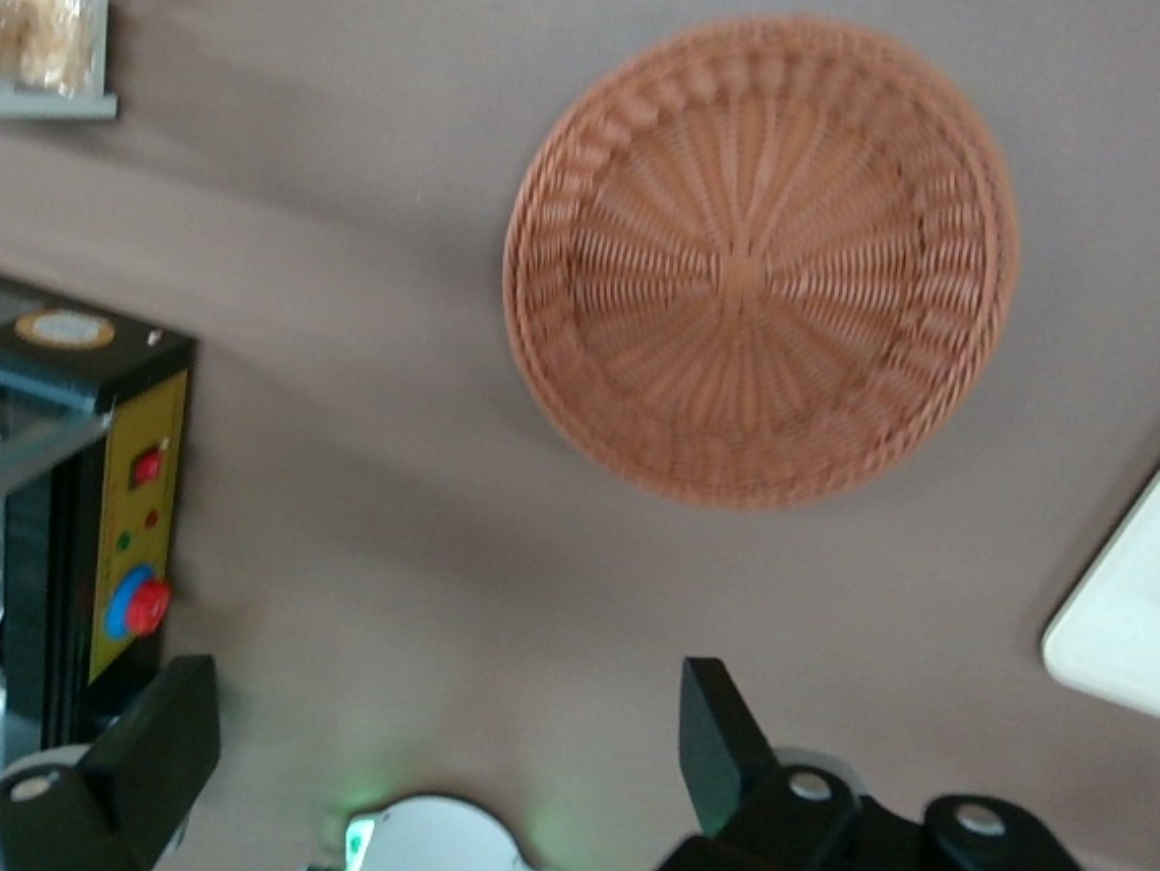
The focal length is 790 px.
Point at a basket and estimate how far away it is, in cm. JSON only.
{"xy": [764, 243], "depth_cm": 49.8}
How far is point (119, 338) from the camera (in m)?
0.554
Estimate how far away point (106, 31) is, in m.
0.517
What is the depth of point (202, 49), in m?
0.525
